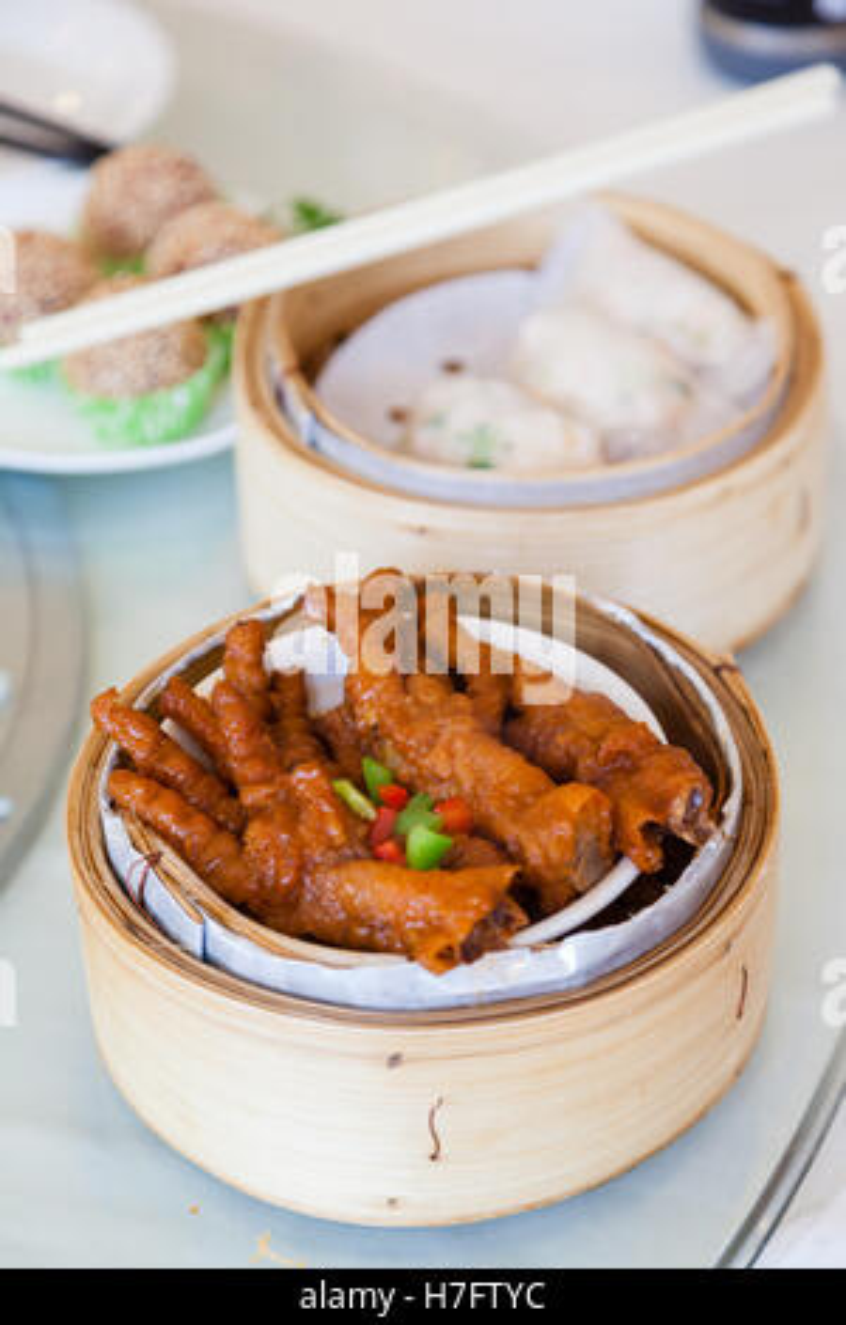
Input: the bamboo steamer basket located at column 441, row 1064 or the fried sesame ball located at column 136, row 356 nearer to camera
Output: The bamboo steamer basket.
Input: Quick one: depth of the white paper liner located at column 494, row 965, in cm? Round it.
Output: About 55 cm.
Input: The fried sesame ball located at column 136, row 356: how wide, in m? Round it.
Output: About 0.04 m.
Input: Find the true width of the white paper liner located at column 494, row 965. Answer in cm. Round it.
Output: About 13 cm.
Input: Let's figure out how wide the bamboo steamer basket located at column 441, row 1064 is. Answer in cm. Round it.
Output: About 14 cm.
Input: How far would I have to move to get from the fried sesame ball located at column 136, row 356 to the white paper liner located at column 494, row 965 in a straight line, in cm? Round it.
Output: About 30 cm.
